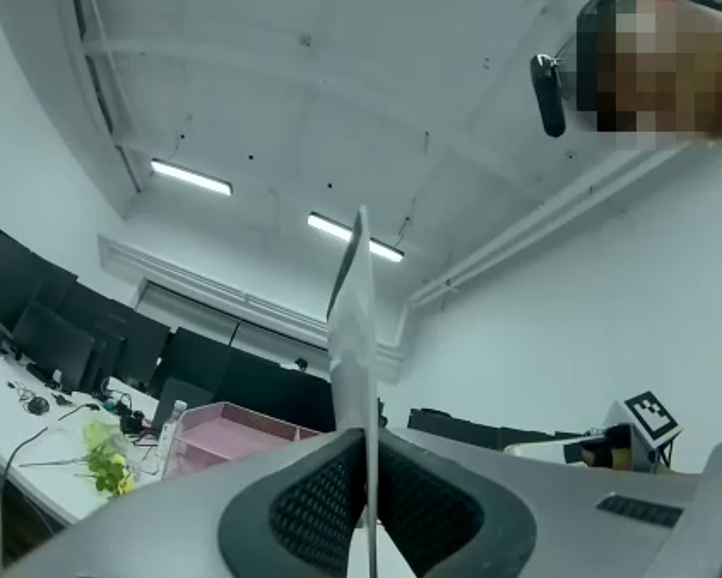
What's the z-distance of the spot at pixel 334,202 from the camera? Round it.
roughly 3.2 m

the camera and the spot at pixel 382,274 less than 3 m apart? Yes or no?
no

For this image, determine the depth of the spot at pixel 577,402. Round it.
roughly 1.4 m

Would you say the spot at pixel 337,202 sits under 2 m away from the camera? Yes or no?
no

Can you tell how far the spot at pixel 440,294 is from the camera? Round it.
roughly 3.8 m

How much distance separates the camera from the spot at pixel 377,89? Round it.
roughly 1.8 m

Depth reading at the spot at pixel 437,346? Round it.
roughly 3.4 m

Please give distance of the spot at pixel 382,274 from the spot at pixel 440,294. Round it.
roughly 0.9 m

